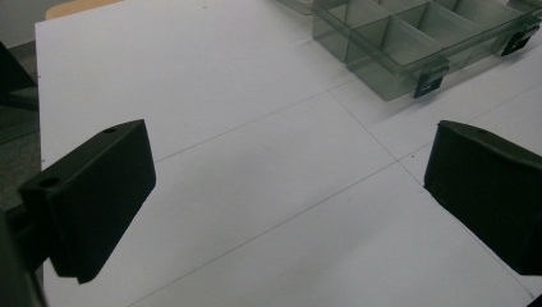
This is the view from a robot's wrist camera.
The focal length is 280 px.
Query: Tell me the distance from the viewpoint to pixel (407, 271). Report lengths in cm. Round it.
Result: about 17 cm
Query: What is the depth value of pixel (166, 150)? Report lengths in cm. Round it.
Result: about 23 cm
Query: Nearer to camera: pixel (211, 236), or pixel (38, 50)?
Result: pixel (211, 236)
Query: Between pixel (131, 230) and pixel (407, 271), what's the distance? Report lengths in cm. Round it.
Result: about 18 cm
Query: I need to know which of pixel (448, 117) and pixel (258, 251) is farther from the camera.
Result: pixel (448, 117)
Query: Kindly provide the distance between pixel (166, 150) and pixel (211, 236). Report lengths in cm. Round it.
Result: about 8 cm
Query: Find the depth of pixel (131, 230). Report lengths in cm. Round it.
Result: about 19 cm
